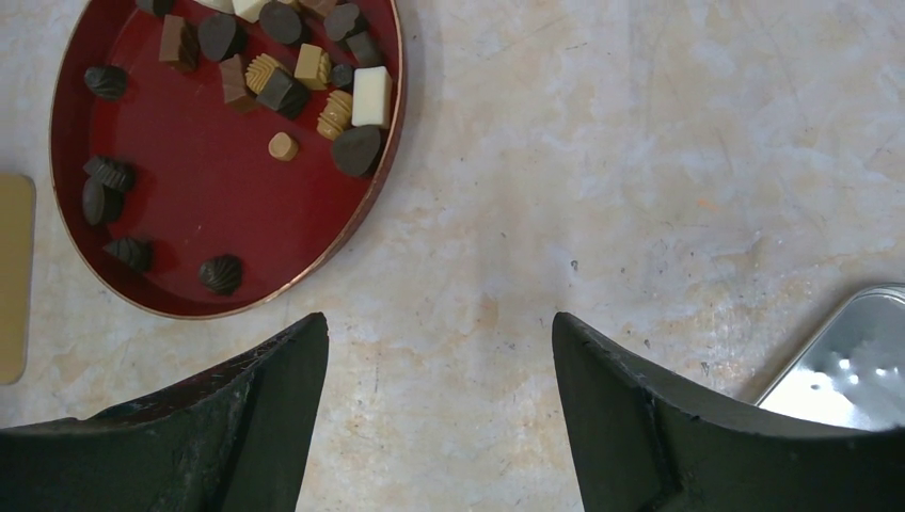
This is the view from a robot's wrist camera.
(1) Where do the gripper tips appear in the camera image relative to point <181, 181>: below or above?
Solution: Below.
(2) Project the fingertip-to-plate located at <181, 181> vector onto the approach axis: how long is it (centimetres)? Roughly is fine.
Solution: ~19 centimetres.
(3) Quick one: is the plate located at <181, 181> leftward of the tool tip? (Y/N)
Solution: Y.
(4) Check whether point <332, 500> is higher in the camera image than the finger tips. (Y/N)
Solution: N.
